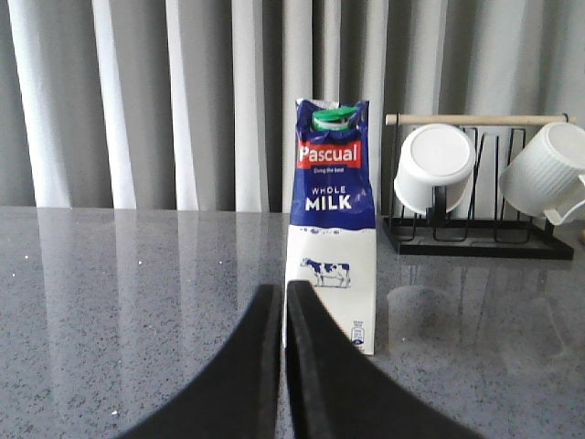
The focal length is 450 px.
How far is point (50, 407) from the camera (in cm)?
31.0
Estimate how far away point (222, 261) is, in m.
0.575
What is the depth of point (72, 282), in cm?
51.1
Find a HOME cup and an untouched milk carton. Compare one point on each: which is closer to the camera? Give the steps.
HOME cup: pixel (543, 180), depth: about 55.7 cm
Untouched milk carton: pixel (332, 229), depth: about 34.2 cm
Compare the depths: 34.2 < 55.7
Closer to the camera: untouched milk carton
